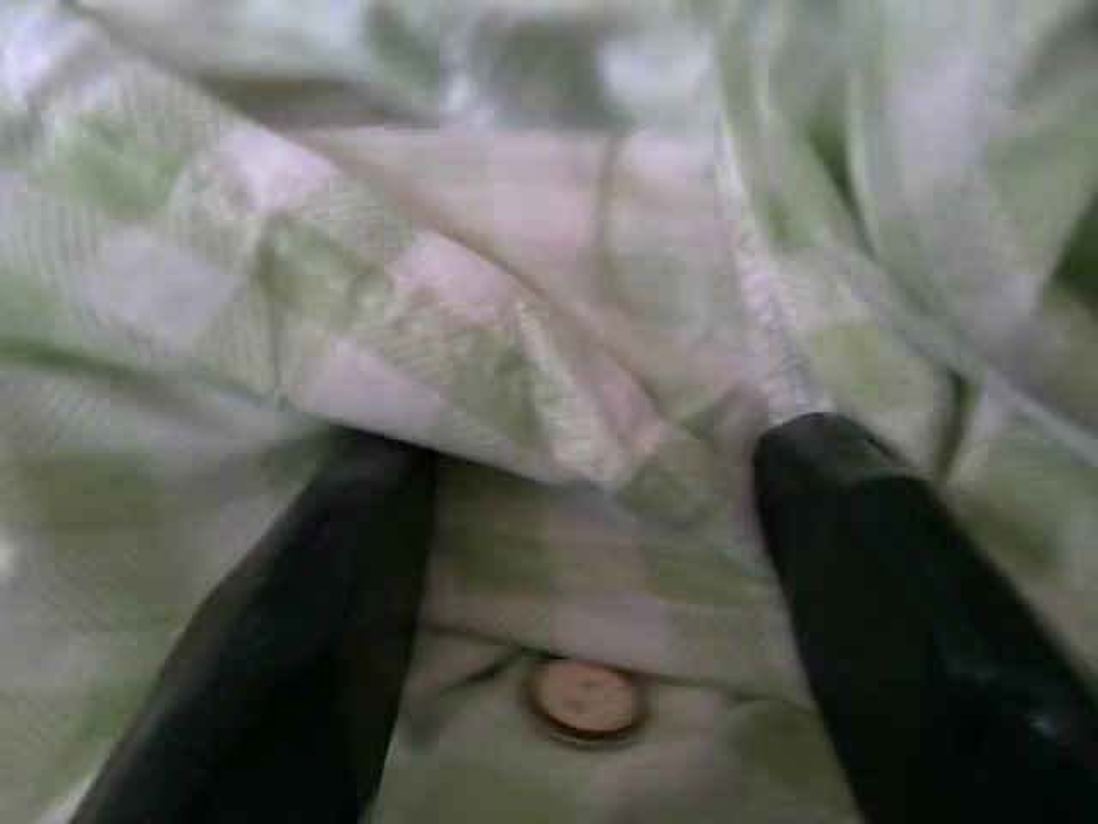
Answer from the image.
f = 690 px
So how long's the round button at (585, 697) (millimeters)? No need to be exact. Leave out the unit.
Answer: 15
